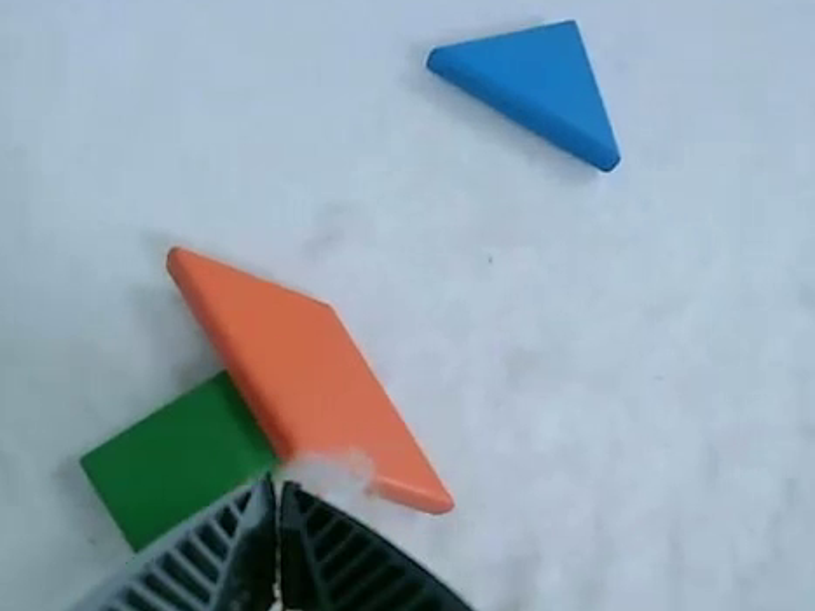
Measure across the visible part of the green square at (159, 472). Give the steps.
Real size ~ 3.2 cm
Opposite edges: (105, 505), (252, 417)
Size in pixels = sqrt((252 - 105)**2 + (505 - 417)**2) = 171 px
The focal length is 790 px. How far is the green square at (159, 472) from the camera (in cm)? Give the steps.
Depth = focal length * real size / size in pixels = 790 * 3.2 / 171 = 14.8 cm
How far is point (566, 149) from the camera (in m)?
0.173
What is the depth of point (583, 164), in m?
0.174
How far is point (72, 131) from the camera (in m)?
0.166
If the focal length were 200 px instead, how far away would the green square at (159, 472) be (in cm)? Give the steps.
Depth = focal length * real size / size in pixels = 200 * 3.2 / 171 = 3.7 cm
